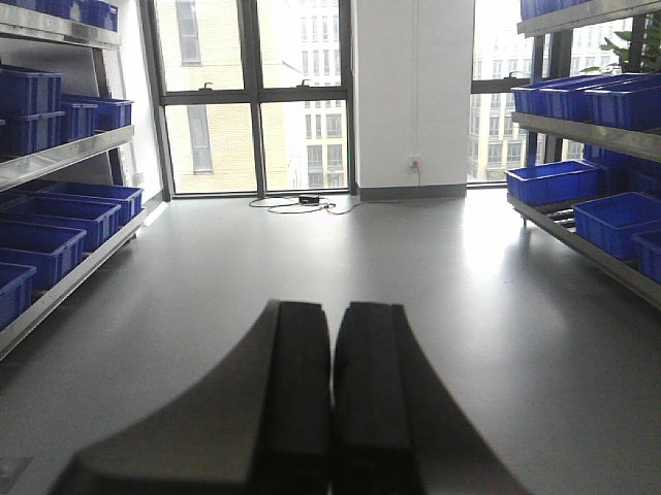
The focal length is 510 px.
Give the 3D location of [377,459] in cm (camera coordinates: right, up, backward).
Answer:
(0.8, -3.4, -7.3)

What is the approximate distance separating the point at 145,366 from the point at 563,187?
7.898 feet

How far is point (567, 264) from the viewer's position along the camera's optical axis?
100.90 inches

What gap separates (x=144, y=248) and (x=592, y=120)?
2.487m

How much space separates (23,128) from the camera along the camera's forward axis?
1.964 metres

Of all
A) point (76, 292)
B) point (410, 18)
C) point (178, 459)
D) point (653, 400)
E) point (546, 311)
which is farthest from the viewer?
point (410, 18)

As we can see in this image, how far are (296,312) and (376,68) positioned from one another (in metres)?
3.899

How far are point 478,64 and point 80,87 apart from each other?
2.845m

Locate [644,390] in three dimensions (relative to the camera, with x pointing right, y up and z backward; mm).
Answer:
(995, -506, -1568)

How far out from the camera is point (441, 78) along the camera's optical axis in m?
3.821

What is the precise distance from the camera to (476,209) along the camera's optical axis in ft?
11.784

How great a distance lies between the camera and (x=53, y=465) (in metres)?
1.367

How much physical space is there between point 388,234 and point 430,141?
44.35 inches

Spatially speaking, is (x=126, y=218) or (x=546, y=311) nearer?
(x=546, y=311)

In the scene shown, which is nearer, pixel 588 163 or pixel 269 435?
pixel 269 435

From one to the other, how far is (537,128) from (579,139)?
47.4 centimetres

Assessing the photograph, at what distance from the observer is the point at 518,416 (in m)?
1.478

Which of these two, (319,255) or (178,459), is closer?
(178,459)

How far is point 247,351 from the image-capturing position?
9.5 cm

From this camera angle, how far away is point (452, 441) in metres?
0.075

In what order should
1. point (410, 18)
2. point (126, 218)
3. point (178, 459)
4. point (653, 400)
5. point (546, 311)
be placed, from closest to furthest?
point (178, 459) → point (653, 400) → point (546, 311) → point (126, 218) → point (410, 18)

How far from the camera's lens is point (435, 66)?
379.8 cm

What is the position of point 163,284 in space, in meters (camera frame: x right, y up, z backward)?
(-0.772, -0.294, -2.545)
